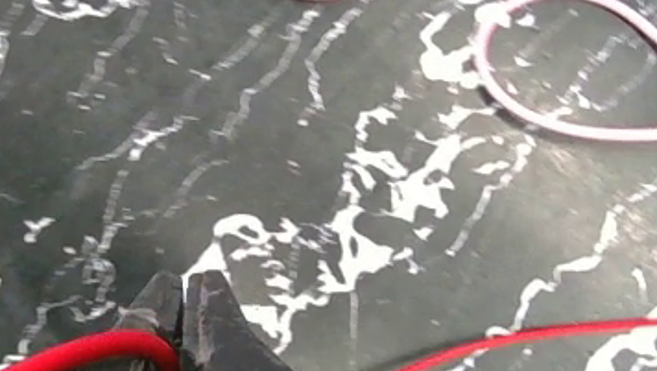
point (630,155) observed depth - 0.321 m
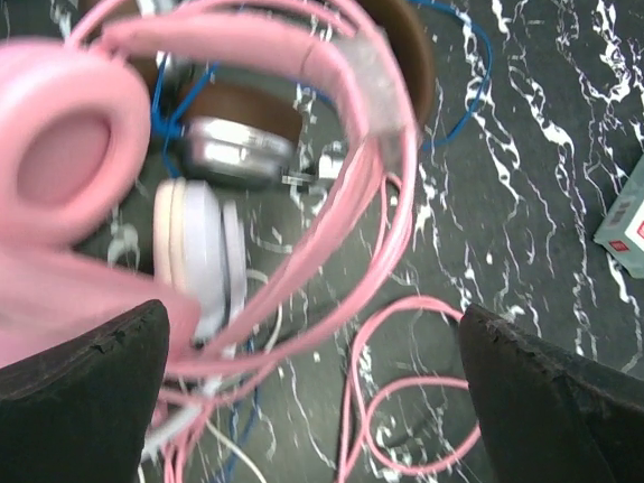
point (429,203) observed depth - 0.368 m
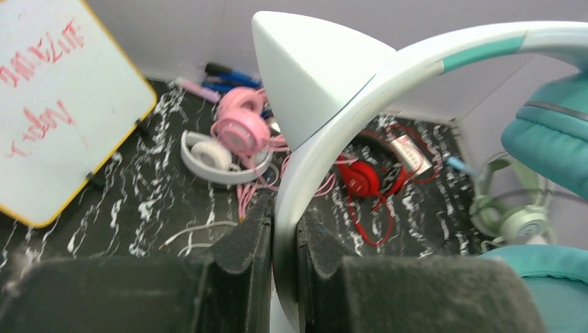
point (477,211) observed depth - 0.770 m
